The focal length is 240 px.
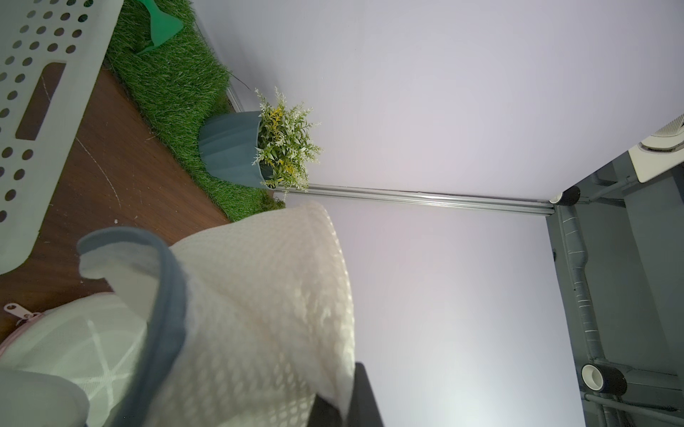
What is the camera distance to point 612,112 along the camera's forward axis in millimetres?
452

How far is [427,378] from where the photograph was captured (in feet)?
2.032

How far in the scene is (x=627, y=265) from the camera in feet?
4.922

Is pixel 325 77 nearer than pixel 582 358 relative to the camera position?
Yes

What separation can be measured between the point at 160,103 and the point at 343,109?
339 millimetres

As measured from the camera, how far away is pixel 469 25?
0.374m

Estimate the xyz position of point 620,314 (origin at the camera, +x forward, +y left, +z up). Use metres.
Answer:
(1.457, -1.698, -0.459)

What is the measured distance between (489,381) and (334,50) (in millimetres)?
787

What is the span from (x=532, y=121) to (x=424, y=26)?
0.973 feet

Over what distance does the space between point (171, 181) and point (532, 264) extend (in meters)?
0.892

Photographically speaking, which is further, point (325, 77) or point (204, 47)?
point (325, 77)

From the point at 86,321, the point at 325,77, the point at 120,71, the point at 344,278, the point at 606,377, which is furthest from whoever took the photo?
the point at 606,377

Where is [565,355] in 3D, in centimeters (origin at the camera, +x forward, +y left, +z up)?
(61.2, -57.3, -29.3)

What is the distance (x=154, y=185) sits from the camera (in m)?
0.373

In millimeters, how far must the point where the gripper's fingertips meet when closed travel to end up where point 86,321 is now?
314

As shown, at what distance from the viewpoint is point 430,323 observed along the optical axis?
659 millimetres

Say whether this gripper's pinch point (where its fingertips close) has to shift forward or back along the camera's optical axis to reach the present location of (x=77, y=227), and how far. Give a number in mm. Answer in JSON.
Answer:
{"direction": "forward", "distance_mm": 177}

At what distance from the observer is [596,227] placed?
5.191 ft

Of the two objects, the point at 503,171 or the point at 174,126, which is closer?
the point at 174,126

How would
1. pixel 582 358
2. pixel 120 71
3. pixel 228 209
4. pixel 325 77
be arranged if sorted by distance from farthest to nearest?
1. pixel 582 358
2. pixel 228 209
3. pixel 325 77
4. pixel 120 71

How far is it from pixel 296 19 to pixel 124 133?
1.018ft

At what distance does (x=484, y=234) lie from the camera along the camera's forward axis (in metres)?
0.721

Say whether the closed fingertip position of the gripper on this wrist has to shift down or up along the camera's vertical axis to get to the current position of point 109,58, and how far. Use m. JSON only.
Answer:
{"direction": "up", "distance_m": 0.242}

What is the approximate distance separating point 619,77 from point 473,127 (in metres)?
0.216

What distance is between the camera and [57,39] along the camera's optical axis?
192 millimetres

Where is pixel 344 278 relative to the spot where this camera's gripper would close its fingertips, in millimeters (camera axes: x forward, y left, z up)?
(5, -1, 32)

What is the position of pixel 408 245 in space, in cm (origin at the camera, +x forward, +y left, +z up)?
(73.1, -20.0, -3.9)
